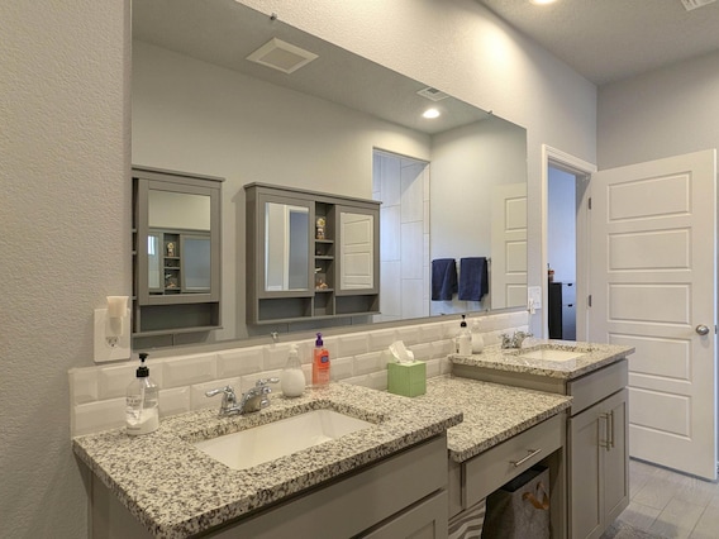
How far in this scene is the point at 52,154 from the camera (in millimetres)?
1078

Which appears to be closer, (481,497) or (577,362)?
(481,497)

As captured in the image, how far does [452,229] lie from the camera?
227 cm

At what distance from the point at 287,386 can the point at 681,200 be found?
299 cm

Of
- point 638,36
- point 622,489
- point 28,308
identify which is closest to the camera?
point 28,308

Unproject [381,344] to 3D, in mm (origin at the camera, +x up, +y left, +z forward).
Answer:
(-313, -91, 1857)

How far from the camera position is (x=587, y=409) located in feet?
6.38

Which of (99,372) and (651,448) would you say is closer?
(99,372)

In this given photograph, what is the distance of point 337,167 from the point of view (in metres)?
1.74

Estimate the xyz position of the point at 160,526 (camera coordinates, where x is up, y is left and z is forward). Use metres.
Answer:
(-0.41, 0.32, 0.71)

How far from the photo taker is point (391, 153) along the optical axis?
1.95m

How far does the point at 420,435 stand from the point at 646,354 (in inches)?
110

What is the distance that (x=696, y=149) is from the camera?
320cm

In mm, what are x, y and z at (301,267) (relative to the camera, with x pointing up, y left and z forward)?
(7, 209, 1614)

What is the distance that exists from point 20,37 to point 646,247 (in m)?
3.57

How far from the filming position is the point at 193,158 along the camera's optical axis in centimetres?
136

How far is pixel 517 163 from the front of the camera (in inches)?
105

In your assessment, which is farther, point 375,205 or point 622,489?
point 622,489

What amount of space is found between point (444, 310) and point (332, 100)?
111cm

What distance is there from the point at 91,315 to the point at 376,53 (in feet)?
4.93

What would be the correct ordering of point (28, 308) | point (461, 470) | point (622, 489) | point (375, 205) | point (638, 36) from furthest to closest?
point (638, 36), point (622, 489), point (375, 205), point (461, 470), point (28, 308)

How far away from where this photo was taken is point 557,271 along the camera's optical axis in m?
5.45

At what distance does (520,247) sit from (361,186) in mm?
1291
